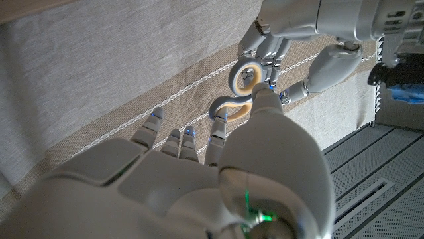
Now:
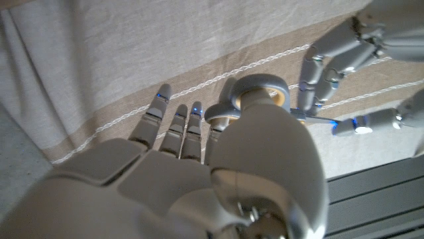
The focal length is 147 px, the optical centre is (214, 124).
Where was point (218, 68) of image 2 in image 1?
[180, 82]
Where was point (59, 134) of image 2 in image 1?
[0, 188]
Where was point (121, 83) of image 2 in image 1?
[76, 113]
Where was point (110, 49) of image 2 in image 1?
[58, 80]
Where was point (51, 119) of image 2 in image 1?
out of view
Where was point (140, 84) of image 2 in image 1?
[98, 111]
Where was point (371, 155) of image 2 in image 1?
[327, 135]
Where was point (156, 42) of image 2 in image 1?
[111, 66]
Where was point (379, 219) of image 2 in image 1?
[348, 190]
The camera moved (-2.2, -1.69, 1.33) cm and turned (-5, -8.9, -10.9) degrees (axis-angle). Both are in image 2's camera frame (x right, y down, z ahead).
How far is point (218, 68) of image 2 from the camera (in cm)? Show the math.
In image 1: (180, 82)
Lens distortion: small
Corrected for the turn = (180, 82) rotated by (5, 8.9, 10.9) degrees = (212, 65)
Shift in x = 212 - 218 = -6 px, too small to triangulate
Depth ≈ 47.7 cm
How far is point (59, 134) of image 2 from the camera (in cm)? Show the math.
In image 1: (0, 188)
Lens distortion: small, but non-square pixels can throw off triangulation
Depth ≈ 49.9 cm
